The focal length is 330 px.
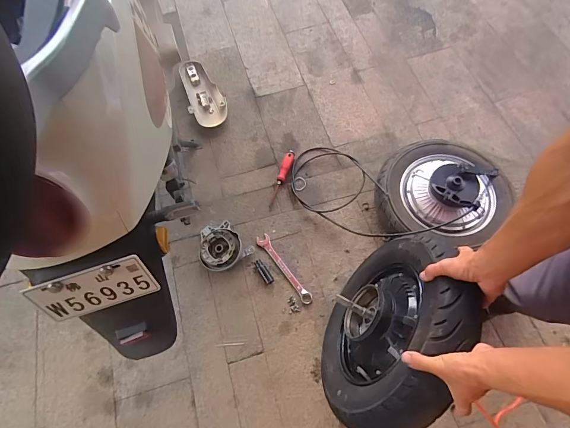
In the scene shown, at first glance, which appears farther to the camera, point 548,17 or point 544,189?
point 548,17

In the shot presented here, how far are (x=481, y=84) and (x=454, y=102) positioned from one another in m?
0.13

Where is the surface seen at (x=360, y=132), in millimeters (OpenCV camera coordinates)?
(257, -275, 1135)

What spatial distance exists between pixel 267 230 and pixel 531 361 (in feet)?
2.35

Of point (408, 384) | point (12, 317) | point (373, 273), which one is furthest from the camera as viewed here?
point (12, 317)

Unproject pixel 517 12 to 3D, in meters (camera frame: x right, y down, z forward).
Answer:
(0.921, -0.796, 1.326)

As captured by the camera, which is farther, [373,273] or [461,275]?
[373,273]

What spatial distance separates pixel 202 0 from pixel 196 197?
89.5cm

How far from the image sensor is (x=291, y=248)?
0.98 meters

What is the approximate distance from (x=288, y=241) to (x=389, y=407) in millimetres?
536

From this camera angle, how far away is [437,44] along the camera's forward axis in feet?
4.17

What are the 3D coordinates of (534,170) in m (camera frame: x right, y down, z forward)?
(0.286, -0.049, 0.384)

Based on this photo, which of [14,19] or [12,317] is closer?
[14,19]

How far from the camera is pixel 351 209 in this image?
1.02 m

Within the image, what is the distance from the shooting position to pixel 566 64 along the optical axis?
119.7 cm

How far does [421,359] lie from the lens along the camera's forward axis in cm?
50.5

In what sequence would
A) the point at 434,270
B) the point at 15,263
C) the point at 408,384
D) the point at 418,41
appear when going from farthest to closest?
the point at 418,41 → the point at 434,270 → the point at 408,384 → the point at 15,263

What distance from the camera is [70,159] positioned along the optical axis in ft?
1.39

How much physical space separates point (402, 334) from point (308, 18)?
1212mm

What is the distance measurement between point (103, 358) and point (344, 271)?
683mm

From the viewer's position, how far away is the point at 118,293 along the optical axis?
55.1 centimetres

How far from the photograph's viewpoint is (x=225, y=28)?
1.32 meters

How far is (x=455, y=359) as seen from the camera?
469mm
